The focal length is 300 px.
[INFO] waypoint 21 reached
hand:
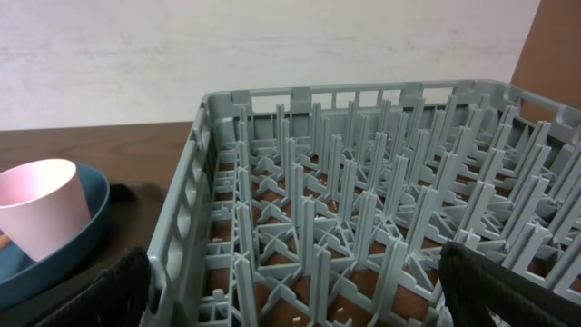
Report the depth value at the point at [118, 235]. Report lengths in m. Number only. 0.329
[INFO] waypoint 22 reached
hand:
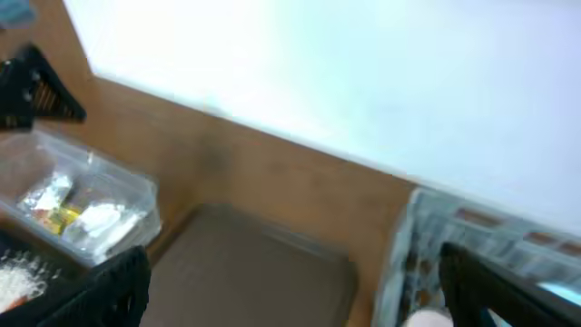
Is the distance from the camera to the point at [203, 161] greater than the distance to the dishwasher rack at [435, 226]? Yes
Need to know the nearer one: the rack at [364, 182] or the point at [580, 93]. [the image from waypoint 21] rack at [364, 182]
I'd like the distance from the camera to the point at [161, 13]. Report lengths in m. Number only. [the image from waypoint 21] 0.500
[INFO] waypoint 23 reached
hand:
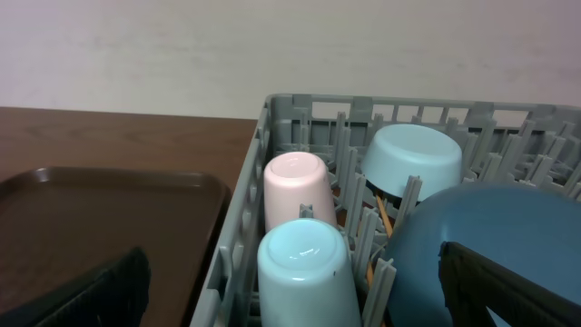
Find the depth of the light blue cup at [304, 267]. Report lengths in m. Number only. 0.170
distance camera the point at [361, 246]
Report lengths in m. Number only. 0.254
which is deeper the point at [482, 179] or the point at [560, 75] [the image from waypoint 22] point at [482, 179]
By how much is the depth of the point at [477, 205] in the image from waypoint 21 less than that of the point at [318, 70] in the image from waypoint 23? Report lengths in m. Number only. 0.260
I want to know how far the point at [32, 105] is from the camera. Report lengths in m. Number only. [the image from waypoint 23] 0.655
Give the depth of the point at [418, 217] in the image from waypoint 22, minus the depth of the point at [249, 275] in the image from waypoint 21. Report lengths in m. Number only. 0.296
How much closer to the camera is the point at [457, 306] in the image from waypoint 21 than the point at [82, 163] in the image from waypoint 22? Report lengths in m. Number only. 0.435
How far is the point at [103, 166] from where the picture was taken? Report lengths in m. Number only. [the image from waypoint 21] 0.459
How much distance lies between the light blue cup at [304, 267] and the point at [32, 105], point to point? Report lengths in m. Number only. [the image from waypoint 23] 0.781
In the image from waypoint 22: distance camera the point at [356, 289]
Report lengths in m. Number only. 0.436
